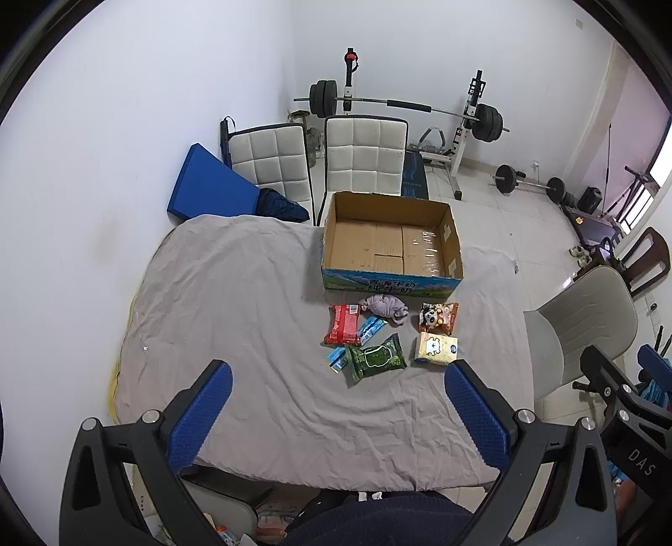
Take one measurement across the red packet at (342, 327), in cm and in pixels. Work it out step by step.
Real span ≈ 9.3 cm
Edges: (342, 345), (343, 304)
Span in the image = √((343 - 342)² + (345 - 304)²) = 41 px
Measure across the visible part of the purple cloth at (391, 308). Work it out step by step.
Real span ≈ 10.3 cm
Edges: (366, 298), (407, 315)
Span in the image = √((407 - 366)² + (315 - 298)²) = 44 px
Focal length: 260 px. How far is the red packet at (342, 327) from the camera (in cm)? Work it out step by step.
Distance = focal length × real span / span in the image = 260 × 9.3 / 41 = 59.0 cm
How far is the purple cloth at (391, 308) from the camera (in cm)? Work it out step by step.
Distance = focal length × real span / span in the image = 260 × 10.3 / 44 = 60.9 cm
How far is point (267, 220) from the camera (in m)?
0.73
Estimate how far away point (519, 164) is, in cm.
185.7
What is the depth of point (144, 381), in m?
0.47
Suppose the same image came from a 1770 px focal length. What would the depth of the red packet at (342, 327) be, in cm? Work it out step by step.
Distance = focal length × real span / span in the image = 1770 × 9.3 / 41 = 401.5 cm
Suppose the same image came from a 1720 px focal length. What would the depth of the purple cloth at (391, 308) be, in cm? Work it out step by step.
Distance = focal length × real span / span in the image = 1720 × 10.3 / 44 = 402.6 cm
